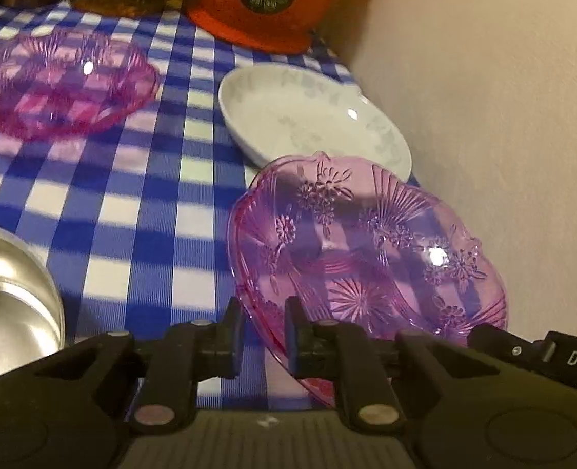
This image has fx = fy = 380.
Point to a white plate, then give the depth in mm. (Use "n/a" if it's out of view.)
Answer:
(313, 113), 411 mm
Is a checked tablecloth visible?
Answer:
yes
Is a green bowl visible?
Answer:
no
